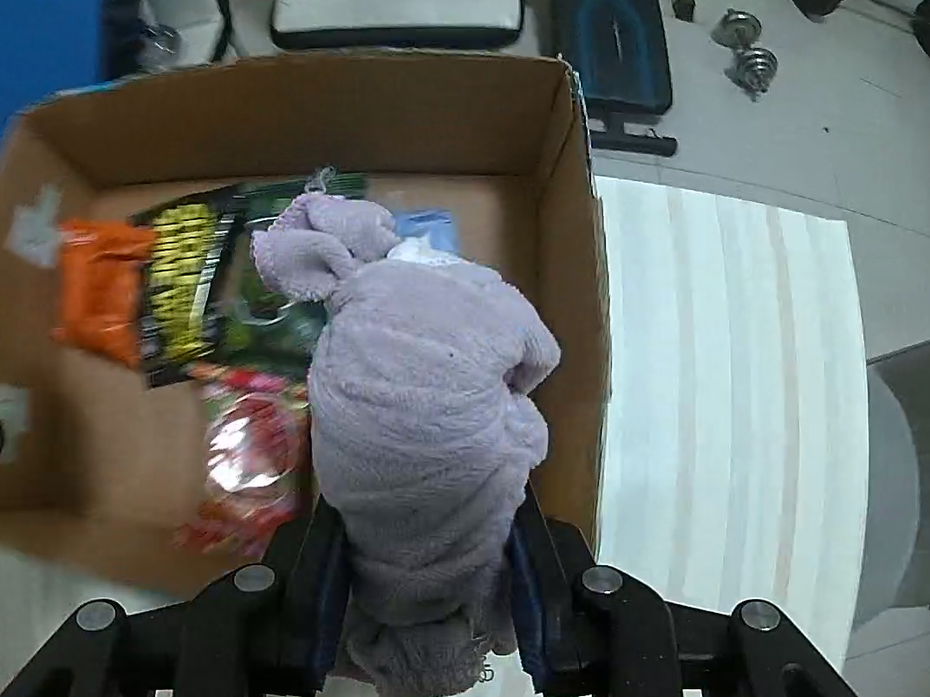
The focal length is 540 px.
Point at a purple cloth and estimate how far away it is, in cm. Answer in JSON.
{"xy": [427, 433], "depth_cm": 9.0}
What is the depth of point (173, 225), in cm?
26.7
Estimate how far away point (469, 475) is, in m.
0.092
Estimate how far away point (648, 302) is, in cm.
30.1
